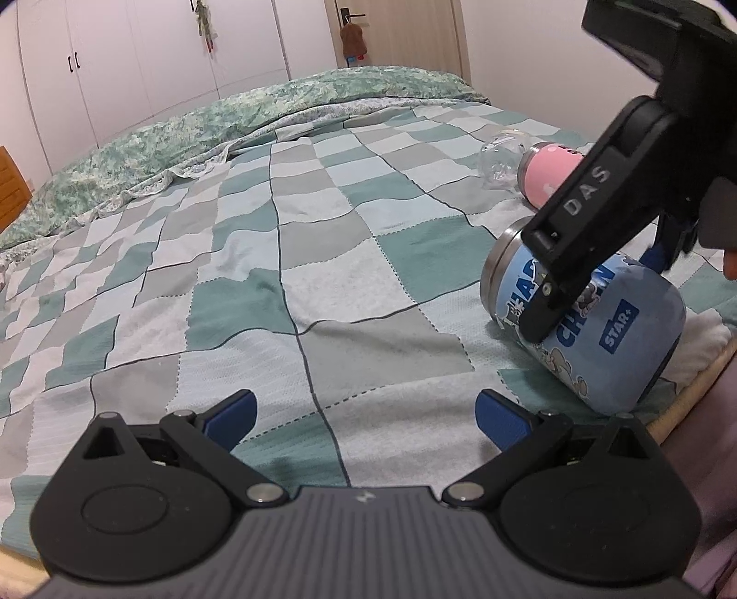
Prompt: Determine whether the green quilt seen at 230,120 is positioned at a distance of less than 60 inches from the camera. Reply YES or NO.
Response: YES

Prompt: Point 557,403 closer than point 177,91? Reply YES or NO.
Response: YES

